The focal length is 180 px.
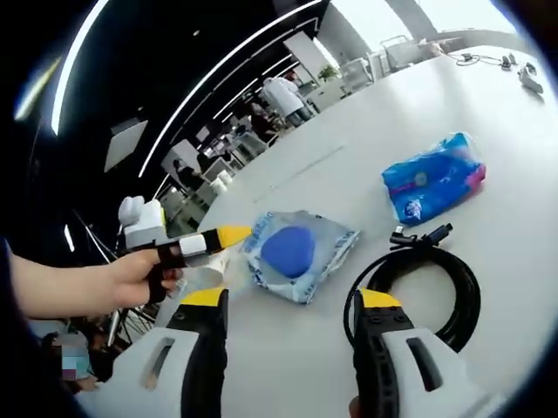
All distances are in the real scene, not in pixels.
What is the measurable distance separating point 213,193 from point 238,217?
9.664 ft

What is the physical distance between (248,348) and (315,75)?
569.5 centimetres

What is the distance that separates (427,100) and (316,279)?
1.589 feet

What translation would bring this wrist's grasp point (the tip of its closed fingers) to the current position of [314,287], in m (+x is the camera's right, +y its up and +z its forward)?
(0.014, -0.021, 0.044)

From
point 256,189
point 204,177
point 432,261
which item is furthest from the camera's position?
point 204,177

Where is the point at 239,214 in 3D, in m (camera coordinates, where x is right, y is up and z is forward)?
(-0.147, -0.010, 0.538)

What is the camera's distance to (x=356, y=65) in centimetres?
210.9

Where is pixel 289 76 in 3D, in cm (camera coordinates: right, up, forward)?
(4.1, 404.1, 441.8)

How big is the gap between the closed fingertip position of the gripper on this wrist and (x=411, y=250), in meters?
0.099

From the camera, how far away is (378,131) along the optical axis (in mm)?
346

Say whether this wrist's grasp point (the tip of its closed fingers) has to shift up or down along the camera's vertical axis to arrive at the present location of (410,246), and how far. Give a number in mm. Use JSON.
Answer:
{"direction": "up", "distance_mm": 23}

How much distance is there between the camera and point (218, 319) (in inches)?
3.16

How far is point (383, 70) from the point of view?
1206mm

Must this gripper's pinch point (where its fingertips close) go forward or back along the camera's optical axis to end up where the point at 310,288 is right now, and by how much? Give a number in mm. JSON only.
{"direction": "forward", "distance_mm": 49}

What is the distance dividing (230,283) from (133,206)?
0.214m

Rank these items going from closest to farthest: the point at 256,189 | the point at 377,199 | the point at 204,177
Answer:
1. the point at 377,199
2. the point at 256,189
3. the point at 204,177

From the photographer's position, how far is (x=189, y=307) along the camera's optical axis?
0.081 m

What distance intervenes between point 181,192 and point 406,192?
5.450 metres

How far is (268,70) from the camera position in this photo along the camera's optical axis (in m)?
4.321

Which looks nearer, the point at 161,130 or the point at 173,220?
the point at 161,130

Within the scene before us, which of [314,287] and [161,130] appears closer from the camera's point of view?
[314,287]

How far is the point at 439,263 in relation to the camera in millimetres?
111

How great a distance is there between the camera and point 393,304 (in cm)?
7.6

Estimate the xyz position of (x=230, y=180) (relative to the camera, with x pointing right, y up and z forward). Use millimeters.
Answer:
(-355, 188, 1081)

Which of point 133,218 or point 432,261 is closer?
point 432,261

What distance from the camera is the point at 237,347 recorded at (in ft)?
0.621

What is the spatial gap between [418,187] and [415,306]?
0.130 metres
